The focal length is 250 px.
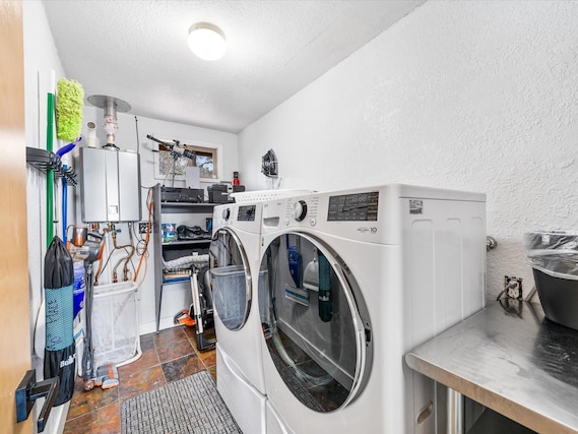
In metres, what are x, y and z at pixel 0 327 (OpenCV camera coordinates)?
(-0.55, 0.21, 0.46)

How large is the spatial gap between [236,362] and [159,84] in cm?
227

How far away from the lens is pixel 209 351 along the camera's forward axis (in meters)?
2.36

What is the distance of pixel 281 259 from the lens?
1.06 metres

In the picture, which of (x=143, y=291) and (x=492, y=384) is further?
(x=143, y=291)

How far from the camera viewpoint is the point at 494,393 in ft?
1.81

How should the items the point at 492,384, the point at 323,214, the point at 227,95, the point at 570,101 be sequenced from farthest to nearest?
1. the point at 227,95
2. the point at 570,101
3. the point at 323,214
4. the point at 492,384

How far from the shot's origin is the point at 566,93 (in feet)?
3.32

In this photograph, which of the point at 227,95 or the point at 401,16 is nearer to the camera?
the point at 401,16

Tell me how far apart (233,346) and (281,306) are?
1.90 feet

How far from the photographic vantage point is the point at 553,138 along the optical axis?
104 centimetres

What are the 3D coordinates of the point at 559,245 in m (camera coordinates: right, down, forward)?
(0.87, 0.09, 0.85)

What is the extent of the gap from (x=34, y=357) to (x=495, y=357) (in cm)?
167

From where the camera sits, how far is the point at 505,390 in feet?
1.83

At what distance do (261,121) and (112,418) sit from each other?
2.85 m

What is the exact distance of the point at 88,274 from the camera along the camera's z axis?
182 centimetres

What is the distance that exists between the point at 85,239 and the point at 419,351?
2106mm

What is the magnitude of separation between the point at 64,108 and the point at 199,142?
1.69m

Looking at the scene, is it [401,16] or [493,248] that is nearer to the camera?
[493,248]

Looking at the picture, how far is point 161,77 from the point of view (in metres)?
2.06

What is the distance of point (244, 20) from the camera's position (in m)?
1.51

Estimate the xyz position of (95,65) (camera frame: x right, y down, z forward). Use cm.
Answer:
(-149, -116, 189)

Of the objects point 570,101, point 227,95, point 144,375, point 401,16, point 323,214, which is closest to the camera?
point 323,214
